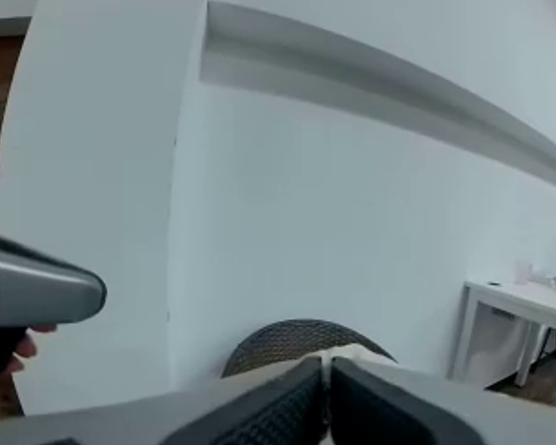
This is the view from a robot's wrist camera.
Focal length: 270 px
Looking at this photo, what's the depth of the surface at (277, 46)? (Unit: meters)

0.762 meters.

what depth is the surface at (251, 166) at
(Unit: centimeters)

79.0 centimeters.

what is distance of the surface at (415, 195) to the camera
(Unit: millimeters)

930 millimeters.

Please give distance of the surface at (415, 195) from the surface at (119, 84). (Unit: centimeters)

95.8 centimeters.

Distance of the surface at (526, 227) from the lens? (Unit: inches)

44.7 inches.

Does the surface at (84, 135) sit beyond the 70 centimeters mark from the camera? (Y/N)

N.

